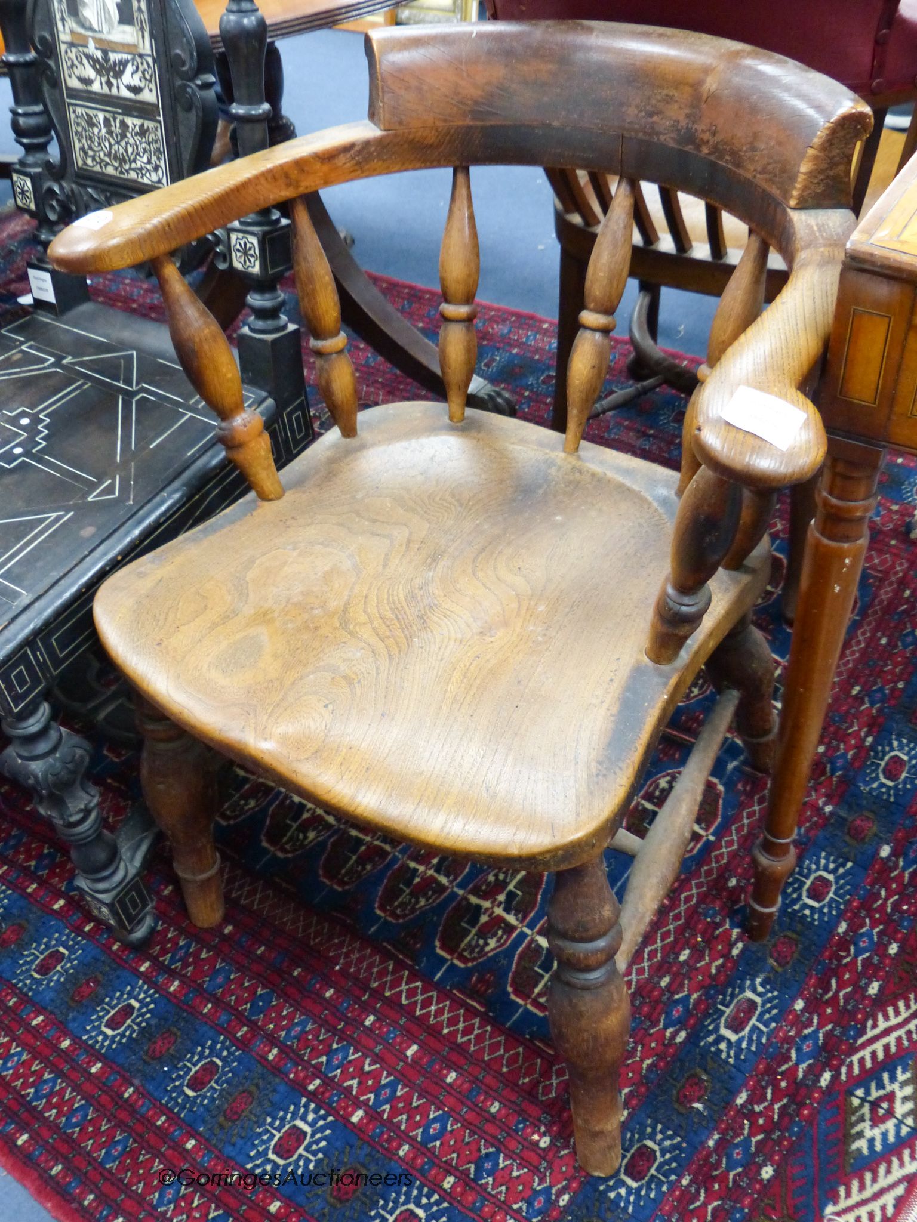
Along the viewing direction, how far away is the paper tag on chair seen at (765,416) (m)? Roughly 0.94 m
The curved chair back rail seen at (570,132) is how far from the camera (m)? Roughly 1.29 m
How far into the scene is the spot at (191,650), counting from the camera (m)? Roughly 1.19 m
Estimate the camera's range to the spot at (79,924). Give it in m. Roughly 1.51 m
Given 0.62 m, is the spot at (575,978) nearer the camera than that? No
